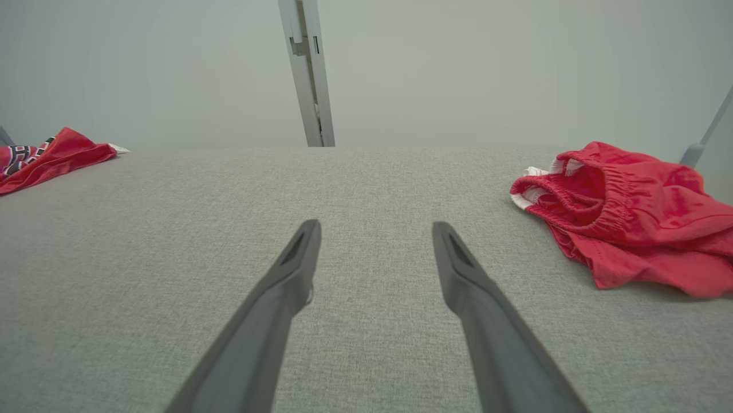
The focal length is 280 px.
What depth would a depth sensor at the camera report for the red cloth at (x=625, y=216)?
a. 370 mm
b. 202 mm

b.

